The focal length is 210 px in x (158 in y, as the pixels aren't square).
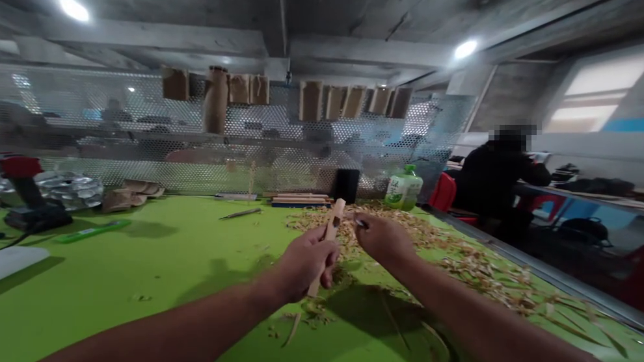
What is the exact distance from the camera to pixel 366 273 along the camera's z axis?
0.391m

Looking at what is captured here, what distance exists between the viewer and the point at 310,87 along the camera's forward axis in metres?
0.635

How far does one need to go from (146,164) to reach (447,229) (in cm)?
136.2

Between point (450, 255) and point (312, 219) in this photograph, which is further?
point (312, 219)

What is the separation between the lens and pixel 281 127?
3.298 m

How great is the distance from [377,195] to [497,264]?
47.0 centimetres

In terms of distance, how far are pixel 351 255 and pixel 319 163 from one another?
3.272 ft

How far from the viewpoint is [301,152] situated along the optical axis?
1509mm

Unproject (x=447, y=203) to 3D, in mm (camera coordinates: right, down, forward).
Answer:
(950, 238, 1740)

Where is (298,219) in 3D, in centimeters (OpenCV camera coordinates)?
(-7.1, 15.1, 59.9)

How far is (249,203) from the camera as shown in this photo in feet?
2.227

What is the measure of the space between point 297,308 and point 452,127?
85.6cm

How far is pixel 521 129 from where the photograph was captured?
1834 millimetres

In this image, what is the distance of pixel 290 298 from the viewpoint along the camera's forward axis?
0.767 ft

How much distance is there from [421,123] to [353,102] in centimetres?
27.2

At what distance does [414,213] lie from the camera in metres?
0.735

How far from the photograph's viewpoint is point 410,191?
744 millimetres

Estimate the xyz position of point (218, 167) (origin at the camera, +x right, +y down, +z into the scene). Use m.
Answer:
(-0.579, -0.098, 1.092)

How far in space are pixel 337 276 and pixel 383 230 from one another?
145mm
